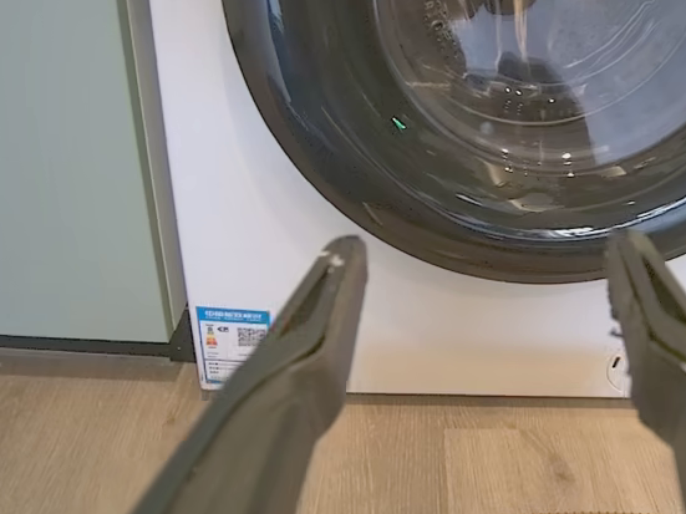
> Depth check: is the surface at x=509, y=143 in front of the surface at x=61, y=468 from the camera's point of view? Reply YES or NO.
YES
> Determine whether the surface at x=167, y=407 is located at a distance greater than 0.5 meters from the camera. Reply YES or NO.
YES
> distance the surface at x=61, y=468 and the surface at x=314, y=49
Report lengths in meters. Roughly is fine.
0.49
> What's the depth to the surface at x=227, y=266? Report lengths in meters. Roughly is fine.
0.60
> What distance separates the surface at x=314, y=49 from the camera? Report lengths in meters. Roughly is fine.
0.44
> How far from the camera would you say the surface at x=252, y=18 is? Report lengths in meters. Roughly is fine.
0.42
